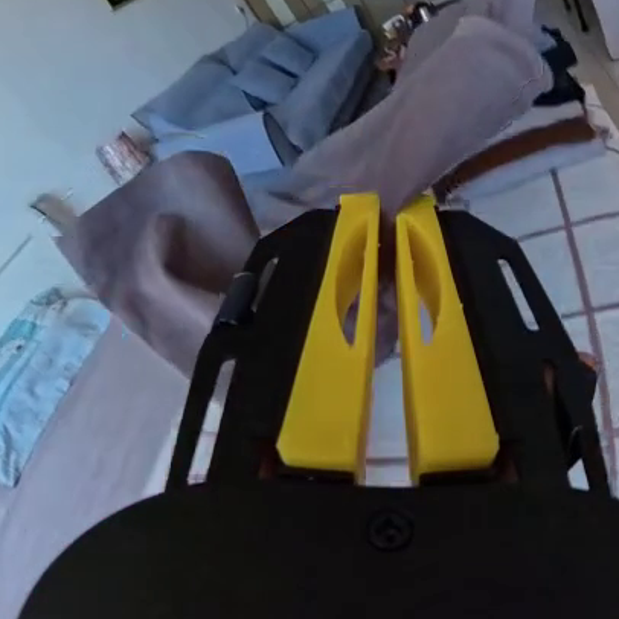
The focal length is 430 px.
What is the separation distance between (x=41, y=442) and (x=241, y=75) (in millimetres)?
2736

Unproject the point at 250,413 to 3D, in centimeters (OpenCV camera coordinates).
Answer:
(-1.0, 1.8, 7.5)

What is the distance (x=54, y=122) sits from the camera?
2.228 m

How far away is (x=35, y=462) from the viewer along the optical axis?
138.6 cm

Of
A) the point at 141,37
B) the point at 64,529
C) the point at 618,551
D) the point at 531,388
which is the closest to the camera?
the point at 618,551

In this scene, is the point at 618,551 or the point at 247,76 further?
the point at 247,76

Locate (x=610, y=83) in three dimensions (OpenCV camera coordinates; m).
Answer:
(1.619, -1.146, 1.694)

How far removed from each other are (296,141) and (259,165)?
10.20 inches

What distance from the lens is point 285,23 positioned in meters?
3.630

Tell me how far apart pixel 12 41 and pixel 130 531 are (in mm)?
3133

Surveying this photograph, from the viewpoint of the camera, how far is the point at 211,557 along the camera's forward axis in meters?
0.054

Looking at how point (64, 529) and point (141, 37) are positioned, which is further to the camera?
point (141, 37)

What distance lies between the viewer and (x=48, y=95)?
2193 mm

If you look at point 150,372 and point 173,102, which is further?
point 173,102

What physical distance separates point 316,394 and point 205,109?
3004mm

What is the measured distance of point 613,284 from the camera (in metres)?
0.552

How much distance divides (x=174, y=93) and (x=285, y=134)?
0.973 metres

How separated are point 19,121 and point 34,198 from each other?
0.486 metres

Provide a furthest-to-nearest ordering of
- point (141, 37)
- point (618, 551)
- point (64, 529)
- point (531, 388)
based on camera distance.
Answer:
point (141, 37) > point (64, 529) > point (531, 388) > point (618, 551)

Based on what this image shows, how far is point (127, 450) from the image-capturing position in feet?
3.578

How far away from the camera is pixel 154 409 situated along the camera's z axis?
3.723 ft

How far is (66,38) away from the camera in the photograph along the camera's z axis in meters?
2.260

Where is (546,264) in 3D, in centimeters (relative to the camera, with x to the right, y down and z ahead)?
(39.2, -6.1, 64.1)
